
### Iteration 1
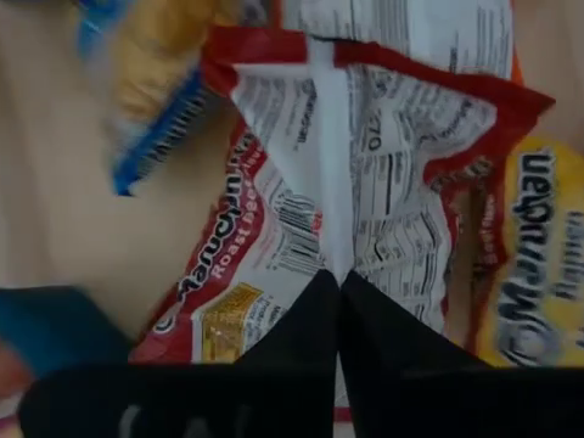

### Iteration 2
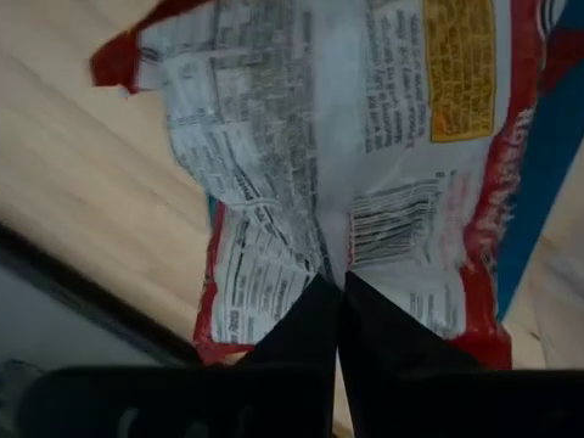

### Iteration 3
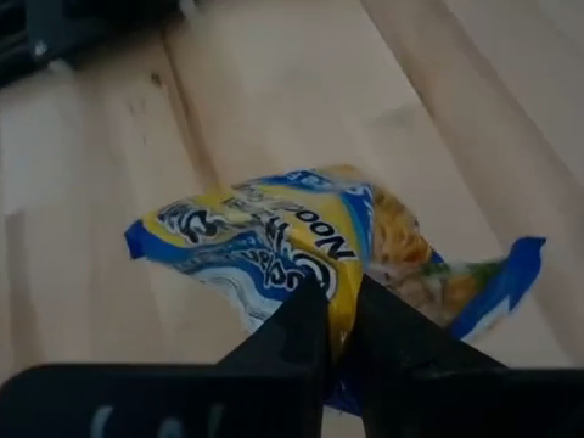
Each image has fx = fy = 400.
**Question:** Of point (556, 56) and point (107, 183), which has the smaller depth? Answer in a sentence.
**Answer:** The nearer one is point (556, 56).

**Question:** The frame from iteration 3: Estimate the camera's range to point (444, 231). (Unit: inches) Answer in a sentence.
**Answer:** That's 7.7in.

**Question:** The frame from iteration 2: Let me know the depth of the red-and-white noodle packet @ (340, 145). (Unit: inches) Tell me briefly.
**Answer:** 3.7in.

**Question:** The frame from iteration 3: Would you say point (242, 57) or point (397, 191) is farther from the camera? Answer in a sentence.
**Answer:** My answer is point (242, 57).

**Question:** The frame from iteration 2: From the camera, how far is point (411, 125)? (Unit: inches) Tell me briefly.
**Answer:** Looks like 3.8in.

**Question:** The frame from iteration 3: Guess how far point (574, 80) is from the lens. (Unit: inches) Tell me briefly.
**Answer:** Close to 8.3in.

